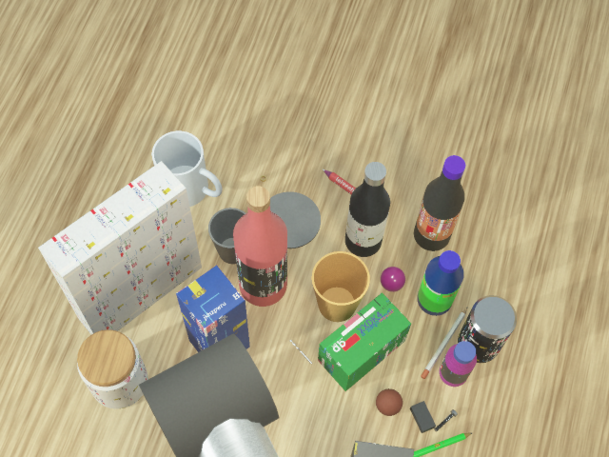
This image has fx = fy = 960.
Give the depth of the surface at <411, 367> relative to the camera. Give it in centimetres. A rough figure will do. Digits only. 146
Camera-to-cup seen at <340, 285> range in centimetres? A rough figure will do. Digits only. 150
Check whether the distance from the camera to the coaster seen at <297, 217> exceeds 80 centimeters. yes
